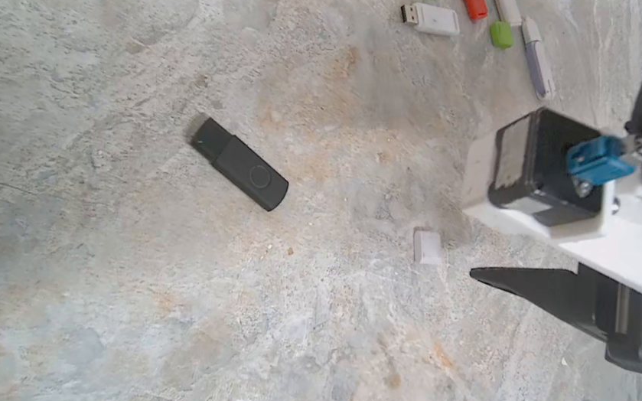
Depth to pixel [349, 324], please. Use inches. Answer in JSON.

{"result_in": 11.2}

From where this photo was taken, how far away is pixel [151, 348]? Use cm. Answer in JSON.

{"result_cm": 22.9}

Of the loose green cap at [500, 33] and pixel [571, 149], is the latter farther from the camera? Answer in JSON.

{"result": false}

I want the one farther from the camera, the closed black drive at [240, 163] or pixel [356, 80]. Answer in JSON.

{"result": "pixel [356, 80]"}

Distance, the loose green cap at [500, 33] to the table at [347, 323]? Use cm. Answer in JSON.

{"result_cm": 24.7}

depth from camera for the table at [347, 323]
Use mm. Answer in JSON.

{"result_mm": 284}

